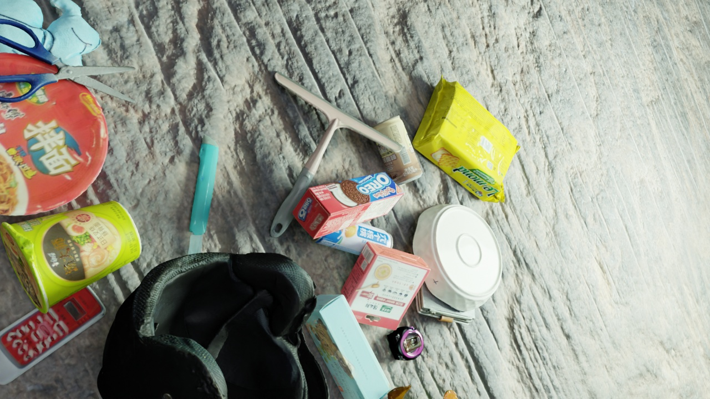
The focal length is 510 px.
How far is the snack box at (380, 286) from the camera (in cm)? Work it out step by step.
Edges: (400, 251), (362, 323)
True size ~ 13.6 cm
Apparent size = sqrt((400 - 362)**2 + (323 - 251)**2) = 81 px
Distance = focal length * true size / apparent size = 510 * 13.6 / 81 = 85.6 cm
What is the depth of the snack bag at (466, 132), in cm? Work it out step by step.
Edges: (442, 77), (503, 201)
True size ~ 27.4 cm
Apparent size = sqrt((503 - 442)**2 + (201 - 77)**2) = 138 px
Distance = focal length * true size / apparent size = 510 * 27.4 / 138 = 101.3 cm
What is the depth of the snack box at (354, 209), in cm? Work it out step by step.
Edges: (295, 219), (396, 184)
True size ~ 16.8 cm
Apparent size = sqrt((396 - 295)**2 + (219 - 184)**2) = 107 px
Distance = focal length * true size / apparent size = 510 * 16.8 / 107 = 80.1 cm
